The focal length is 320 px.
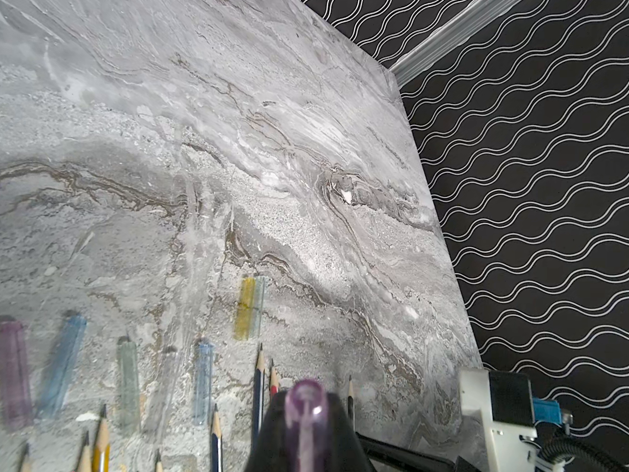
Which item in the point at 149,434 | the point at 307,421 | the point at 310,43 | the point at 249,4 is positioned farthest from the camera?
the point at 310,43

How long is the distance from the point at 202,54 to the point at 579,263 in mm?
595

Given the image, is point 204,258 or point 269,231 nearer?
point 204,258

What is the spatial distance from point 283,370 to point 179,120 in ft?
0.692

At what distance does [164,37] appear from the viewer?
0.902ft

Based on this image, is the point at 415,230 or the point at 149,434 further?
the point at 415,230

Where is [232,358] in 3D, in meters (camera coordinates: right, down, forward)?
(-0.060, 0.084, 0.233)

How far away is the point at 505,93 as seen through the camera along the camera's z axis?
591mm

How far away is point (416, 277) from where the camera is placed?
481 mm

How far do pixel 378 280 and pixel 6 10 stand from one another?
390mm

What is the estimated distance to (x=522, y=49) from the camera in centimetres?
57.5

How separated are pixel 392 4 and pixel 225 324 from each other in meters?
0.597

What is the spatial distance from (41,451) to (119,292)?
0.256 feet

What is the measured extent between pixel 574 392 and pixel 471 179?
0.365 meters

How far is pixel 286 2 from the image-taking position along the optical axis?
17.69 inches

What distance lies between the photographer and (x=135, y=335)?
19.3 cm

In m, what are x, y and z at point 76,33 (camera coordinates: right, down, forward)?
(-0.168, -0.133, 0.220)

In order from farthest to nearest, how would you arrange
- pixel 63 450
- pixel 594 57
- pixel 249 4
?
pixel 594 57
pixel 249 4
pixel 63 450

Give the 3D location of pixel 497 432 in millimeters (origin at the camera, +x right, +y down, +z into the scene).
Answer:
(132, 134, 235)

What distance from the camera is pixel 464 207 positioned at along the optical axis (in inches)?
24.85

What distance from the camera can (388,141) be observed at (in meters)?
0.561

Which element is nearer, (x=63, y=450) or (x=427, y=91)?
(x=63, y=450)

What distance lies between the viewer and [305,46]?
45.0 centimetres
